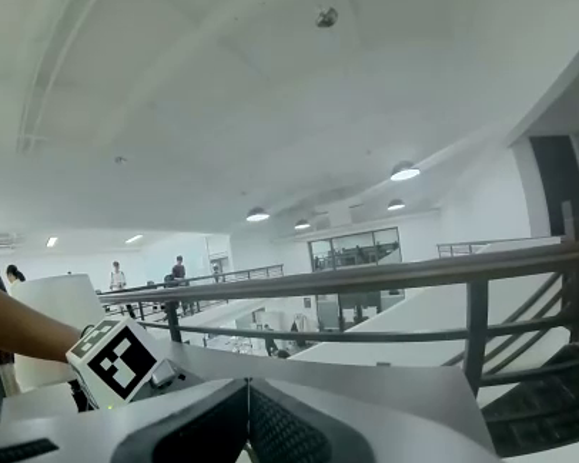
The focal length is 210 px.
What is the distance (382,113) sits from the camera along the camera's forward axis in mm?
3987

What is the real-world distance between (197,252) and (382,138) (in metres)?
5.995

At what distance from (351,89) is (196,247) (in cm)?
587.9

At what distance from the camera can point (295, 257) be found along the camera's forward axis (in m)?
7.588

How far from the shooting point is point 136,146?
10.721 ft

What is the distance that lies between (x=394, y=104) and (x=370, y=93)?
0.622 metres

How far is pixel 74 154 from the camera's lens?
267.0 cm

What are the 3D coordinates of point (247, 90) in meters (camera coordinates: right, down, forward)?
(-0.556, -2.165, 3.079)

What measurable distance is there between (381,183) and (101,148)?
275.35 inches

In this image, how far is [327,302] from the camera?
7.903 m

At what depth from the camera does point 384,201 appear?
263.75 inches

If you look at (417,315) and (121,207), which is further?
(121,207)

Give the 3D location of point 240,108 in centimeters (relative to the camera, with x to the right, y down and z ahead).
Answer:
(-73.9, -205.1, 340.5)

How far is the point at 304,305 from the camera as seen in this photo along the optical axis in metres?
7.846

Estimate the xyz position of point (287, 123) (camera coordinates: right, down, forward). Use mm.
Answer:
(4, -2016, 3983)

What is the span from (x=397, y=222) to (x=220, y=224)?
5.776 meters

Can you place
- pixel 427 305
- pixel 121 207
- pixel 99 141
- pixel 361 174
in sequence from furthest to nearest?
pixel 361 174
pixel 121 207
pixel 99 141
pixel 427 305

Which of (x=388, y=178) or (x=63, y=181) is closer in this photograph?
(x=63, y=181)

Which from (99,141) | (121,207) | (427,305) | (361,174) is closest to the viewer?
(427,305)

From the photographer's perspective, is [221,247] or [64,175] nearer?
[64,175]

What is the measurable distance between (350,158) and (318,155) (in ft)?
2.736

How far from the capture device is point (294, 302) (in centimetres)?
782.0

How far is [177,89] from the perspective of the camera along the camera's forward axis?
263.5 centimetres
